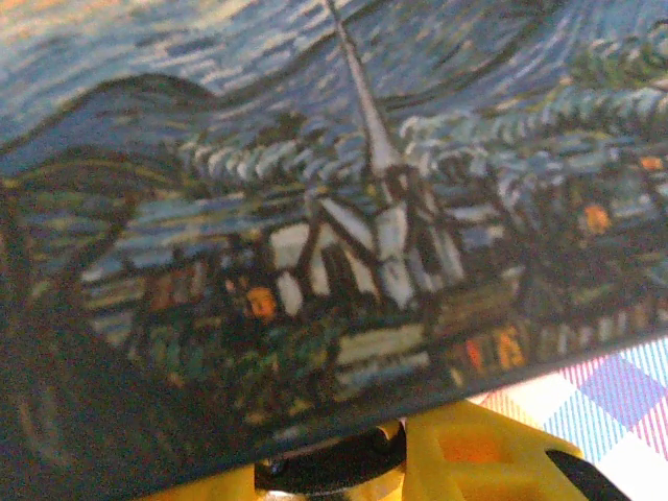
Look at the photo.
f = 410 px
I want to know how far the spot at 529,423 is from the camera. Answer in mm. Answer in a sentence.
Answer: The spot at 529,423 has a depth from the camera of 699 millimeters.
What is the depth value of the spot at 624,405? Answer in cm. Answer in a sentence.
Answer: The spot at 624,405 is at a depth of 64.3 centimeters.
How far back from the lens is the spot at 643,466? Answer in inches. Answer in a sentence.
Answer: From the lens, the spot at 643,466 is about 23.7 inches away.
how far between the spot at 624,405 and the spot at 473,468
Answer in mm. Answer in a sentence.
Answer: The distance separating the spot at 624,405 and the spot at 473,468 is roughly 768 millimeters.
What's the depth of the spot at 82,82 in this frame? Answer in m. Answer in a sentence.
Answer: The depth of the spot at 82,82 is 0.072 meters.
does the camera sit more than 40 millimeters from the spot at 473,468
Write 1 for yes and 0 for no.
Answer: 1
